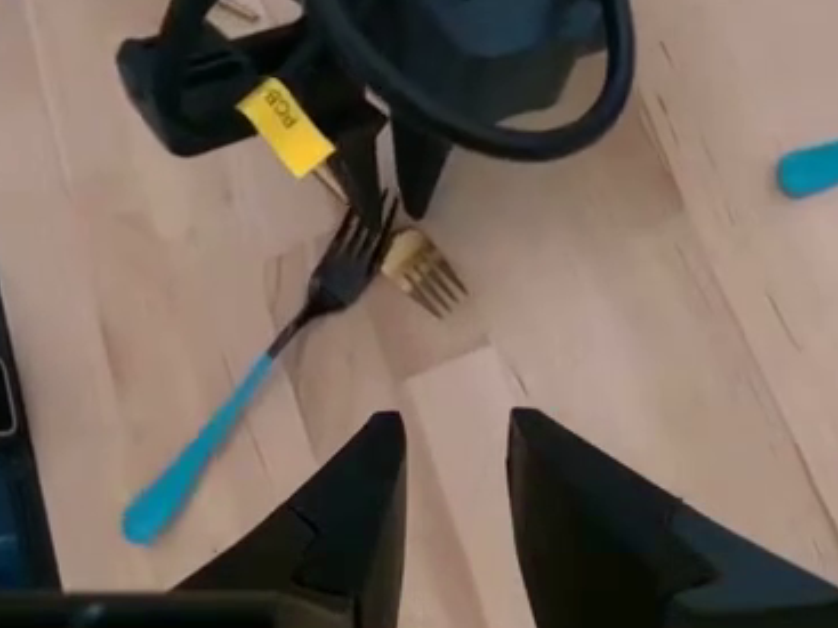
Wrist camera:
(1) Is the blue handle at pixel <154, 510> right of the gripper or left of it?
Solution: From what I can see, left.
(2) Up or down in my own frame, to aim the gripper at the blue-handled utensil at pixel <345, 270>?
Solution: For pointing at the blue-handled utensil at pixel <345, 270>, the required vertical shift in the gripper's own frame is down.
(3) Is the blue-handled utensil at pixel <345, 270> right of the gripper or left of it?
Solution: From what I can see, left.
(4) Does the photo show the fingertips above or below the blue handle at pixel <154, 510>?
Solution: The fingertips appear above the blue handle at pixel <154, 510> in the photo.
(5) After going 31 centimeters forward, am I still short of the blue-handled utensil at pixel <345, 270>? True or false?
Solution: false
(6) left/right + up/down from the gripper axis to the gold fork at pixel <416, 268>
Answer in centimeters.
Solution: In the gripper's frame, pointing the fingers straight at the gold fork at pixel <416, 268> calls for a shift of 0.1 centimeters to the left and 4.2 centimeters down.
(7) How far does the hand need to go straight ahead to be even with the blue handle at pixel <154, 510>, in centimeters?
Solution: 19.6 centimeters from the fingertips.
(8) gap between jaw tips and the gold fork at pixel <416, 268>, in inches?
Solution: Around 8.7 inches to the gold fork at pixel <416, 268>.
